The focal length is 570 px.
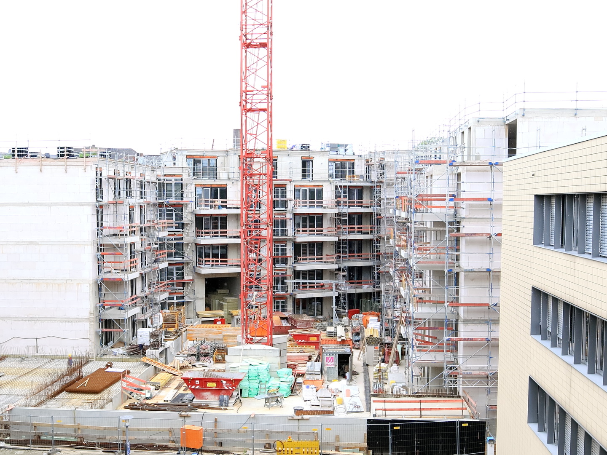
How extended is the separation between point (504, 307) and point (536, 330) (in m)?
2.78

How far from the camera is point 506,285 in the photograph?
17415 millimetres

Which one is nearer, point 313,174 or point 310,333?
point 310,333

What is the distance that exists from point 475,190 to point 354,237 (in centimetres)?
2467

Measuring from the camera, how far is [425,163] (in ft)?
94.1

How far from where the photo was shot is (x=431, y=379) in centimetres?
2696

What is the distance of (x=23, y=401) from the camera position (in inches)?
982

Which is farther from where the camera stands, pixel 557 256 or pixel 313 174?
pixel 313 174

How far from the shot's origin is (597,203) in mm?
11994

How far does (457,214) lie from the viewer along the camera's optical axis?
26.4m

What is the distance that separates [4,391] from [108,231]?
1151cm

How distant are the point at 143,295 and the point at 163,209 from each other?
36.9 ft

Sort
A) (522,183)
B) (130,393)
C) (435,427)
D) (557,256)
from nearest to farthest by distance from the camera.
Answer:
(557,256), (522,183), (435,427), (130,393)

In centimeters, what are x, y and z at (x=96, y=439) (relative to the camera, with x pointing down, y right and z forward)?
(895, -873, 2347)

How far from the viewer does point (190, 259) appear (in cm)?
4754

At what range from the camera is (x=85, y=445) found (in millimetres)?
23134

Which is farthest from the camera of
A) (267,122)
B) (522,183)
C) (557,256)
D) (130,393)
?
(267,122)

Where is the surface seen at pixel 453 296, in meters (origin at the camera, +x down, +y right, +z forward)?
(3.27, 7.06, 27.23)

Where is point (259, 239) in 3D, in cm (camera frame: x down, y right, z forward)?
(85, -329, 4160)

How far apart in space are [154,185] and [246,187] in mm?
7598

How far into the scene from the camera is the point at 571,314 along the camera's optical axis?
519 inches

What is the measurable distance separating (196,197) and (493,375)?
29.2 m

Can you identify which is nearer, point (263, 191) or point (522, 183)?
point (522, 183)
